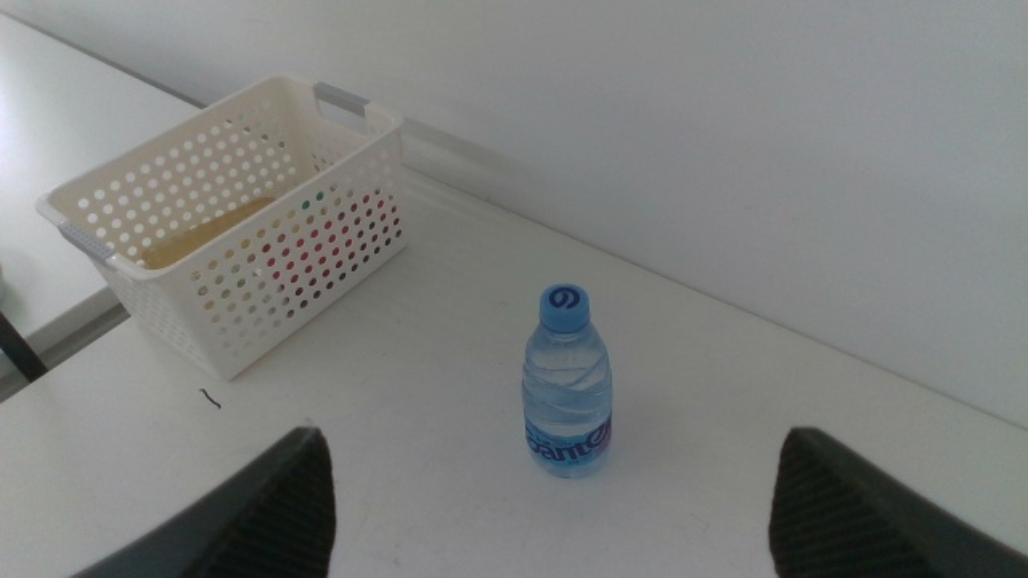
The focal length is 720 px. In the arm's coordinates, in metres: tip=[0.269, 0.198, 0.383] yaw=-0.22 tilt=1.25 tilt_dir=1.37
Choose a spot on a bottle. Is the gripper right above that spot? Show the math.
Bottle: at (566, 386)
Going straight down, the gripper lands: below the picture
Gap right in the picture: about 0.013 m
Gap up in the picture: about 0.256 m
Picture right, in the arm's axes = (cos(yaw), sin(yaw)) = (cos(-0.22), sin(-0.22)) = (0.976, -0.218)
Picture up, in the arm's axes = (-sin(yaw), cos(yaw)) = (0.218, 0.976)
Move = gap right * picture right + gap up * picture up = 0.013 * (0.976, -0.218) + 0.256 * (0.218, 0.976) = (0.068, 0.247) m
Goal = tip + move = (0.269, 0.198) + (0.068, 0.247) = (0.337, 0.445) m
Length of the move = sqrt(0.068^2 + 0.247^2) = 0.256 m
Lined up (within 0.02 m)? 0.256 >= 0.02, so no
